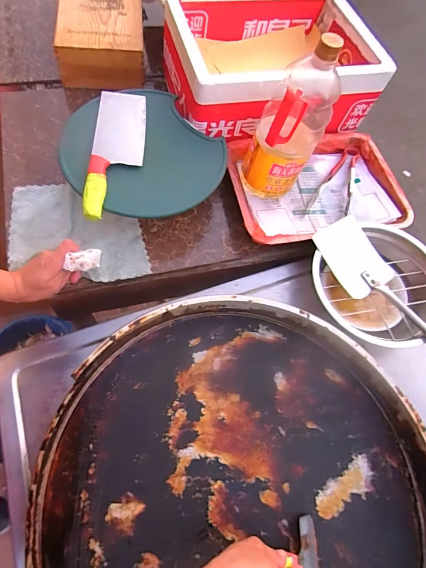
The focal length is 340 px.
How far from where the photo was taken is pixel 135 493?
1.535 ft

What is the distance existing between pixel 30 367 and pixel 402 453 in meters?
0.590

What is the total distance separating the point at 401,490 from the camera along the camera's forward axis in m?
0.504

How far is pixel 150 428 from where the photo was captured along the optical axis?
0.502 metres

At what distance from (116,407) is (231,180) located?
18.19 inches

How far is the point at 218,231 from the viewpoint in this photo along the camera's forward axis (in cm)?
66.9

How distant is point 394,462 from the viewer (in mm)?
516

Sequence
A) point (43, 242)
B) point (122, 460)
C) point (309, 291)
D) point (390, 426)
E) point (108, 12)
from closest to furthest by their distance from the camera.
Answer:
1. point (122, 460)
2. point (390, 426)
3. point (43, 242)
4. point (309, 291)
5. point (108, 12)

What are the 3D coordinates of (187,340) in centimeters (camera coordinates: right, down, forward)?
(-4.4, 9.2, 55.8)

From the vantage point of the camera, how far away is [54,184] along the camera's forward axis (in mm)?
647

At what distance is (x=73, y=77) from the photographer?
2.412 ft

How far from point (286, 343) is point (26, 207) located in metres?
0.536

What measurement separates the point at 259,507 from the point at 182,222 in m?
0.481

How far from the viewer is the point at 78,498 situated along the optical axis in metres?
0.457

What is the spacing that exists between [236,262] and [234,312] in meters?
0.122

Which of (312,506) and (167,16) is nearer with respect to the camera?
(312,506)

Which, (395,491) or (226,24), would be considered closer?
(395,491)

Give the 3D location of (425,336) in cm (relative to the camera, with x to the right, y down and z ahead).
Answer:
(33.5, 8.2, 56.8)

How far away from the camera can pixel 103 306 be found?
68.2 centimetres

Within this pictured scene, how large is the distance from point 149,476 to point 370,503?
306 millimetres

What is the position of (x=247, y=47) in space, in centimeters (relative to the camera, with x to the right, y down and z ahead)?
(8.1, -57.9, 81.4)

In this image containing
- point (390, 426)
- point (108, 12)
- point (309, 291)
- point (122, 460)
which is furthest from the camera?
point (108, 12)

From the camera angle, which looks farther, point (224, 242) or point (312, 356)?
point (224, 242)
